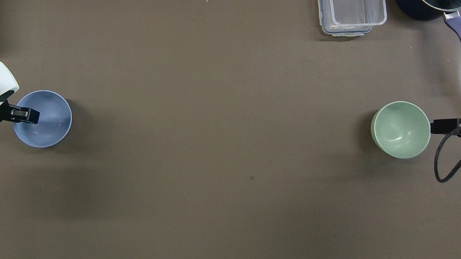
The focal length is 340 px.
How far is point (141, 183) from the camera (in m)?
0.835
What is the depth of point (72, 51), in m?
0.875
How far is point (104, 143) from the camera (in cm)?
84.5
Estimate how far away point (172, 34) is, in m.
0.879
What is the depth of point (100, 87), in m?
0.864
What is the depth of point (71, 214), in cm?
81.9
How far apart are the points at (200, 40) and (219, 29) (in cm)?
5.9
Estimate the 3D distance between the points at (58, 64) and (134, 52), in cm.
19.7
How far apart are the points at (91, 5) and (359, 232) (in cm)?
87.6
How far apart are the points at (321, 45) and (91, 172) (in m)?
0.666
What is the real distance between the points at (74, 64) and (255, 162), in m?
0.521
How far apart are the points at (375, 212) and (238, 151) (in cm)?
36.0
